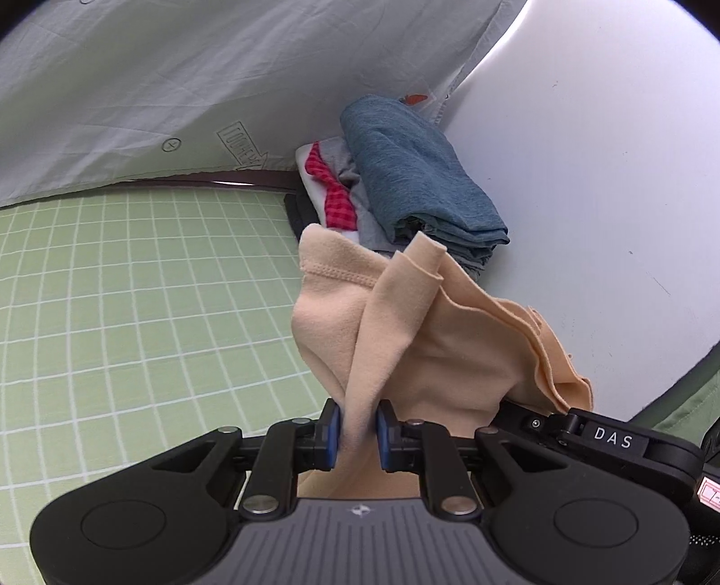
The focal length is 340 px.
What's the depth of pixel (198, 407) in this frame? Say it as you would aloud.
twenty-seven centimetres
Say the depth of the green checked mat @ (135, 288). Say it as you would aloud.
thirty-one centimetres
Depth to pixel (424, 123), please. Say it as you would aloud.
forty-six centimetres
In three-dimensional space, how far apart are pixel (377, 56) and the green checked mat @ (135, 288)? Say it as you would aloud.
fifty centimetres
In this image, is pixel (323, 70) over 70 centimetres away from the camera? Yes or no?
no
